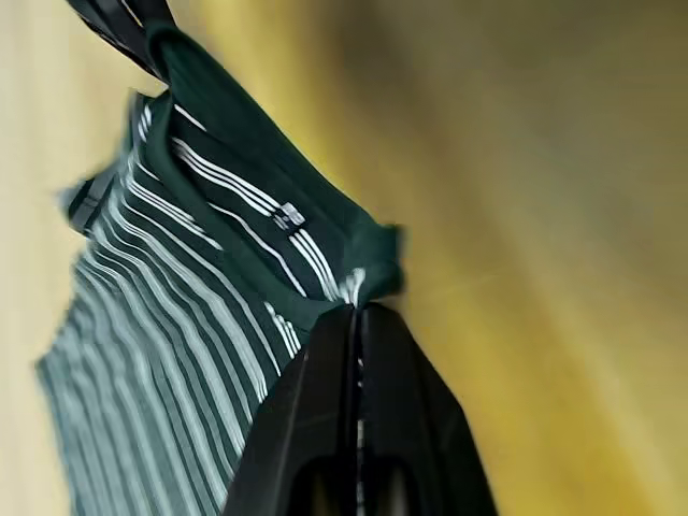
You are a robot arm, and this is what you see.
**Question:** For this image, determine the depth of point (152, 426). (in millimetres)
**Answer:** about 222 mm

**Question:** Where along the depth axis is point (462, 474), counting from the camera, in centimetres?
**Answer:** about 5.1 cm

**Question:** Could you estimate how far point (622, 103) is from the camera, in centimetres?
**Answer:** about 10.8 cm

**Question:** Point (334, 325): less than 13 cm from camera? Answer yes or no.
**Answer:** yes

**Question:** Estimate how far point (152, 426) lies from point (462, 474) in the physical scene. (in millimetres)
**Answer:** about 240 mm

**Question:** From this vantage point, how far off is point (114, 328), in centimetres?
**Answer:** about 23.2 cm

